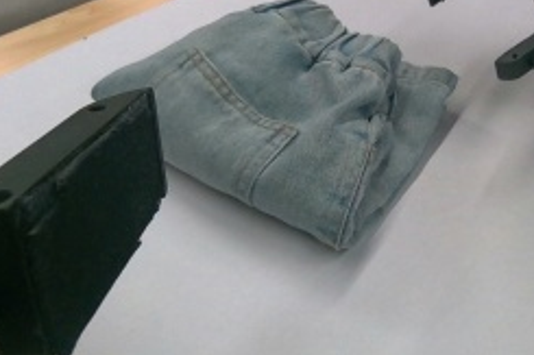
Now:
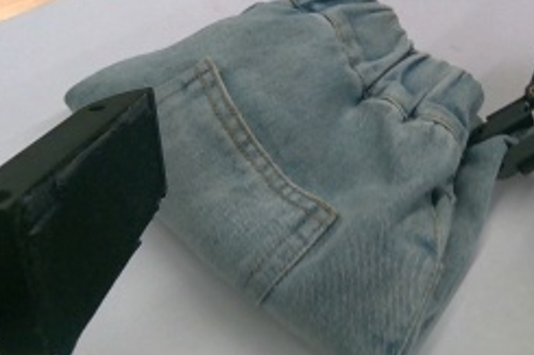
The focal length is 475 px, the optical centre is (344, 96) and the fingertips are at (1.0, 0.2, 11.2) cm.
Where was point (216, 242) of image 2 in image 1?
[213, 157]
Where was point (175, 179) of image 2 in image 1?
[180, 124]
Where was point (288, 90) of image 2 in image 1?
[255, 58]
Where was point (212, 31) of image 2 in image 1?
[197, 32]
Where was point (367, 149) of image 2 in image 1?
[318, 94]
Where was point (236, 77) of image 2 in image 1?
[217, 56]
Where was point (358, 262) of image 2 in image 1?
[314, 147]
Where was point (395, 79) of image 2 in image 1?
[334, 48]
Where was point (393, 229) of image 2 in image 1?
[336, 125]
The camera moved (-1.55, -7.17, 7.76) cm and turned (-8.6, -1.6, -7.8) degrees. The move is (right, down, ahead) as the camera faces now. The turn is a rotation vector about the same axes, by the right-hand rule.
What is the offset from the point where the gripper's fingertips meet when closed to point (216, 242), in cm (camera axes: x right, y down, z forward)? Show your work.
Same point in image 1: (213, 157)
Lens distortion: small
Without the rotation = (213, 157) rotated by (8.6, 1.6, 7.8) degrees = (226, 68)
Parallax in y = 68 - 242 = -174 px
Pixels from centre = 68 - 96 = -28 px
Depth = (focal length * move down - pixels from centre * move ahead) / parallax = (475 * (-7.17) - (-28) * 7.76) / (-174) = (-3405.75 - (-217.28)) / (-174) = -3188.47 / (-174) = 18.3 cm
Right of the camera = (x - centre x) * depth / focal length = (216 - 344) * 18.3 / 475 = -4.9 cm
Down from the camera = (y - centre y) * depth / focal length = (242 - 96) * 18.3 / 475 = 5.6 cm
From the fingertips = (right, down, depth) - fingertips = (-4.9, 5.6, 18.3) - (1.0, 0.2, 11.2) = (-5.9, 5.4, 7.1) cm
If I closed now, would that point be between the fingertips? no
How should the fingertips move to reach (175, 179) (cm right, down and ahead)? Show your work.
Same point in image 1: (180, 124)
Lens distortion: small
Without the rotation = (180, 124) rotated by (8.6, 1.6, 7.8) degrees = (196, 31)
Parallax in y = 31 - 179 = -148 px
Pixels from centre = 31 - 96 = -65 px
Depth = (focal length * move down - pixels from centre * move ahead) / parallax = (475 * (-7.17) - (-65) * 7.76) / (-148) = (-3405.75 - (-504.4)) / (-148) = -2901.35 / (-148) = 19.6 cm
Right of the camera = (x - centre x) * depth / focal length = (175 - 344) * 19.6 / 475 = -7.0 cm
Down from the camera = (y - centre y) * depth / focal length = (179 - 96) * 19.6 / 475 = 3.4 cm
From the fingertips = (right, down, depth) - fingertips = (-7.0, 3.4, 19.6) - (1.0, 0.2, 11.2) = (-8.0, 3.2, 8.4) cm
If I closed now, would that point be between the fingertips? no
